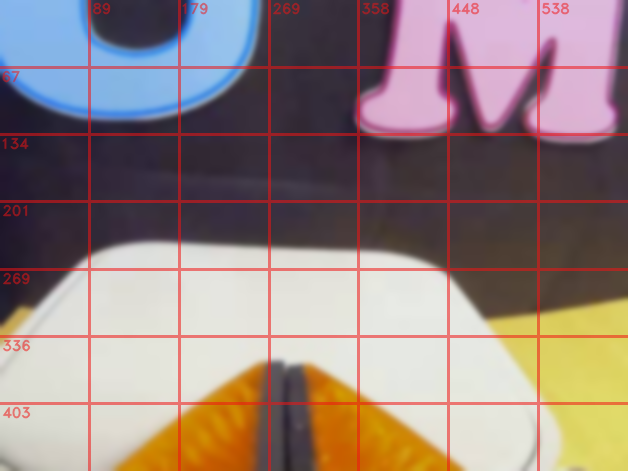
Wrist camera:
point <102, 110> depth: 44.3 centimetres
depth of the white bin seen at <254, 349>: 20.6 centimetres
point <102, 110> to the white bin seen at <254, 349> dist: 35.4 centimetres
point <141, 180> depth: 49.8 centimetres
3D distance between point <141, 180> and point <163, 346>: 34.1 centimetres
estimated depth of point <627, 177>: 61.9 centimetres
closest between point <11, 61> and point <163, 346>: point <163, 346>
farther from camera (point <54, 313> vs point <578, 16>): point <578, 16>
